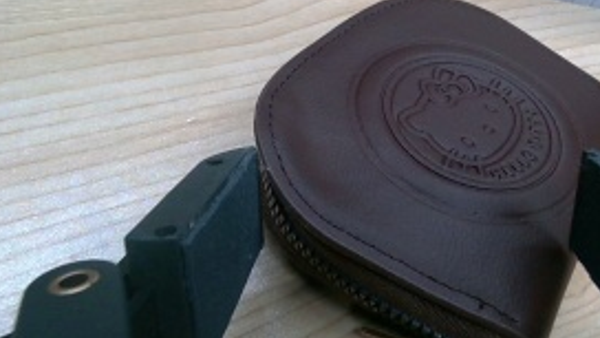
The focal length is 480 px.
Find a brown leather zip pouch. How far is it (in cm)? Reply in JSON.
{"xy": [431, 120], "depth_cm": 12.3}
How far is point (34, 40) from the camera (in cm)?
14.6
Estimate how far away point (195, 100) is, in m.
0.147
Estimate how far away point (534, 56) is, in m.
0.154
